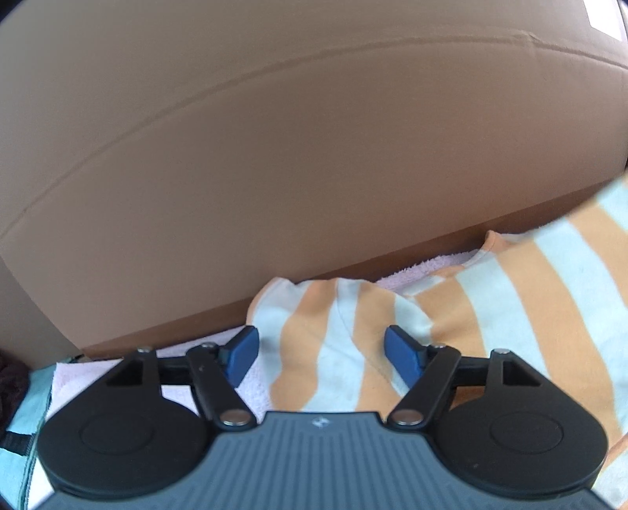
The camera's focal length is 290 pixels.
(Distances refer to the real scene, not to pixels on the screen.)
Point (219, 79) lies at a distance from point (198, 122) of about three centimetres.
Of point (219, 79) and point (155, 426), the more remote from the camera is point (219, 79).
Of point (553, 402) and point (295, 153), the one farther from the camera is point (295, 153).
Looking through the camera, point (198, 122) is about fifteen centimetres away.
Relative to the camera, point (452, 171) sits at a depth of nineteen centimetres.
